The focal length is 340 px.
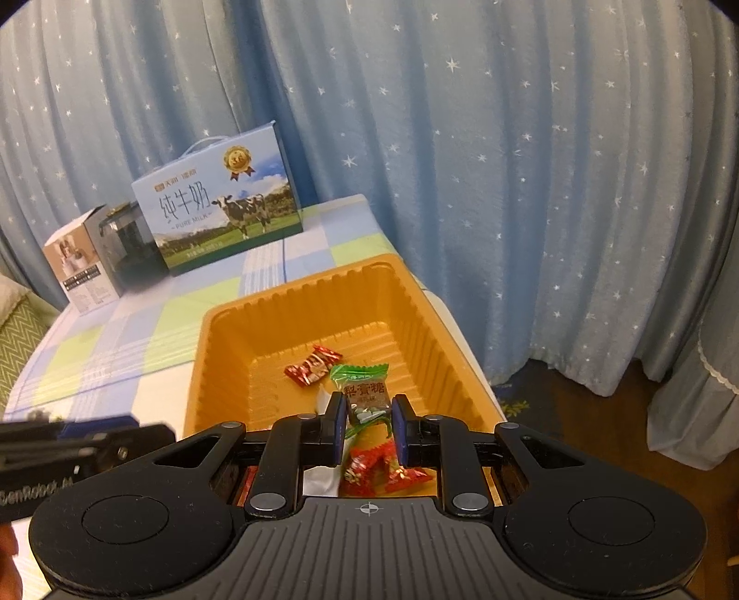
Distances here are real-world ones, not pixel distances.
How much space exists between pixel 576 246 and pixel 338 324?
0.79m

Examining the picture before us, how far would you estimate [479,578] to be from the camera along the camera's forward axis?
38mm

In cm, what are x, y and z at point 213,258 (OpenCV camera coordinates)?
(-28.6, -11.4, 59.8)

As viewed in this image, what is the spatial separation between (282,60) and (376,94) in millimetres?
208

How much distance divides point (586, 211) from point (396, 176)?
51.2 cm

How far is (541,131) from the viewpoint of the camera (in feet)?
2.12

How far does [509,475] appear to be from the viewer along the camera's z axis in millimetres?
72

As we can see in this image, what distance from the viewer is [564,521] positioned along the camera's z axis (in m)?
0.05

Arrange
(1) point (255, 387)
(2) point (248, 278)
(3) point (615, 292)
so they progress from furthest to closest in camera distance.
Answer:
1. (3) point (615, 292)
2. (2) point (248, 278)
3. (1) point (255, 387)

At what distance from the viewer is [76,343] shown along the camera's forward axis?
1.626 ft

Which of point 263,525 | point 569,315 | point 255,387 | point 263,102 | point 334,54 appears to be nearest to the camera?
point 263,525

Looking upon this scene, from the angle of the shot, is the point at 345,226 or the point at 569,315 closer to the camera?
the point at 345,226

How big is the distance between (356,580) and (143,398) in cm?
42.6

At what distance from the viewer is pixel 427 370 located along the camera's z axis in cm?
28.4

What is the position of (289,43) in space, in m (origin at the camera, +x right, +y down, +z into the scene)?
(-0.156, -0.552, 0.521)

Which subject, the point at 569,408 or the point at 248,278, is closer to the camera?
the point at 248,278

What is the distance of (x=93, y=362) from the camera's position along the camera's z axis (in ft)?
1.44

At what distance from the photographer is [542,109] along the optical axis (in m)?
0.61

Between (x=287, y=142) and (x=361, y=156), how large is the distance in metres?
0.17

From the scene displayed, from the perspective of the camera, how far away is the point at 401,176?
72.5 cm

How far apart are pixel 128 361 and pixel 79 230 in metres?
0.33

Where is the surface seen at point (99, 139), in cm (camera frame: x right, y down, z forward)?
(-76.5, -51.6, 67.2)

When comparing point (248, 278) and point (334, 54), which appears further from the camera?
point (334, 54)
